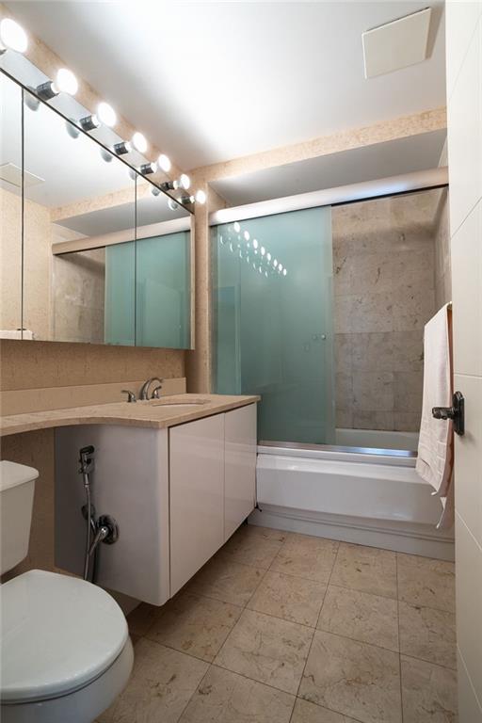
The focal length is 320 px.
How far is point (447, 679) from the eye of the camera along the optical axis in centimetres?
104

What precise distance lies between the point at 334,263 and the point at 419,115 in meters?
1.36

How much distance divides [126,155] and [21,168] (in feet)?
2.21

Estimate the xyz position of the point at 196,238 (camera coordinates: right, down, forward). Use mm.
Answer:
(-324, -890, 2311)

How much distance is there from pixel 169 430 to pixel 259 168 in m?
1.89

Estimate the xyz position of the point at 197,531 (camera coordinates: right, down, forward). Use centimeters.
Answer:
(-18, 70, 131)

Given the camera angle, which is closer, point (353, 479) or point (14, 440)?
point (14, 440)

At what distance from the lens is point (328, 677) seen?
3.45 feet

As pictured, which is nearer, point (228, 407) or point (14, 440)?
point (14, 440)

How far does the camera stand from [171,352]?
215 centimetres

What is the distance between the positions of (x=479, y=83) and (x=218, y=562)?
6.52ft

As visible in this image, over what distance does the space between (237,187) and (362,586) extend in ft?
8.47

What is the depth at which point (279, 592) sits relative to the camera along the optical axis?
1.45 meters

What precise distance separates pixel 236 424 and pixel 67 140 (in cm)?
150

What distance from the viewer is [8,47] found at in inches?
45.1

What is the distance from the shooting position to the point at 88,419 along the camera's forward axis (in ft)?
3.67

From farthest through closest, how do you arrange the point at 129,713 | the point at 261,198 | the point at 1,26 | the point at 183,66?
the point at 261,198, the point at 183,66, the point at 1,26, the point at 129,713

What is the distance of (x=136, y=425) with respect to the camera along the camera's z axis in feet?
3.62

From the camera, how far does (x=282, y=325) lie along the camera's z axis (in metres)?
2.14

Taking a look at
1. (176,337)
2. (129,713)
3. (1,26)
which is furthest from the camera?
(176,337)

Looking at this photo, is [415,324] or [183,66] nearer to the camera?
[183,66]

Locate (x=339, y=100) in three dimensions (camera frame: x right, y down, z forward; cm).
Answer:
(53, -141, 172)

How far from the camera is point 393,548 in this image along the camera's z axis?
176 centimetres
